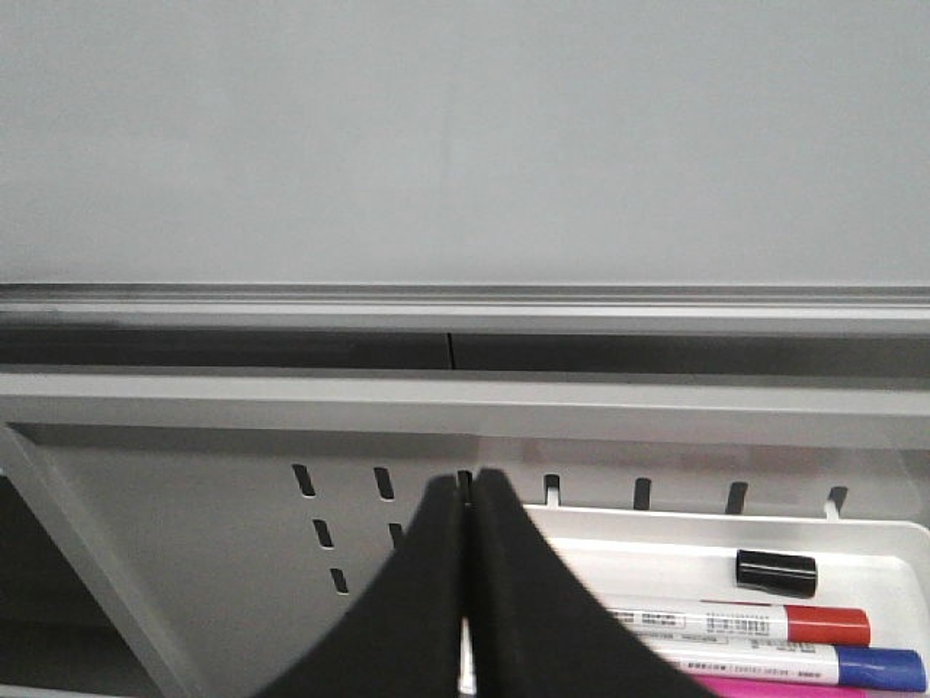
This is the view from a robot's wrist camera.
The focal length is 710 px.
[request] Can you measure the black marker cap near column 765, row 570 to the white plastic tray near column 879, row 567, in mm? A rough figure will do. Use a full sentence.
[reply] Going straight from the black marker cap near column 765, row 570 to the white plastic tray near column 879, row 567 covers 50 mm.
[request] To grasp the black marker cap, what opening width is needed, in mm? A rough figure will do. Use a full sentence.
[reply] To grasp the black marker cap, the gripper must open about 16 mm.
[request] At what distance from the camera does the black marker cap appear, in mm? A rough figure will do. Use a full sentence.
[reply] The camera sees the black marker cap at a depth of 313 mm.
